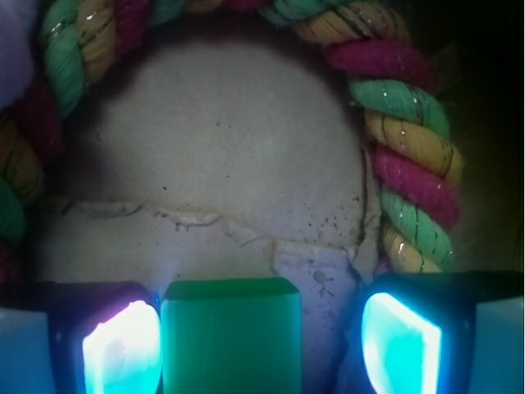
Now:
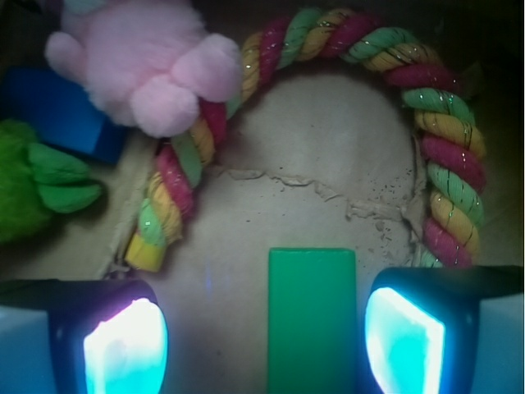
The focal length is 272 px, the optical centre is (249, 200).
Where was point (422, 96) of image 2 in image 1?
[385, 93]
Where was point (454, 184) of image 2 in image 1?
[426, 229]
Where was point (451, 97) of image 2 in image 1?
[428, 99]
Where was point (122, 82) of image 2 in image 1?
out of view
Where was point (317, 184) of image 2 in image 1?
[228, 222]
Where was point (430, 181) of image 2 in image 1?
[386, 216]
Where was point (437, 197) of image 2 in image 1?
[398, 241]
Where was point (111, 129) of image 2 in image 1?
out of view
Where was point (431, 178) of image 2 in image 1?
[387, 212]
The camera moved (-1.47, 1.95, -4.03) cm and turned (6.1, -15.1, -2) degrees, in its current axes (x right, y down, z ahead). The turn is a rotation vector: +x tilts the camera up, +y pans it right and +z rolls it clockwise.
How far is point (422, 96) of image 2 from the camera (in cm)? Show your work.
Match in image 1: (385, 93)
Lens distortion: too large to triangulate
Estimated depth ~ 9.1 cm
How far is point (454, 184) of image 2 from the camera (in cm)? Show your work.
Match in image 1: (426, 229)
Lens distortion: too large to triangulate
Estimated depth ~ 8.7 cm
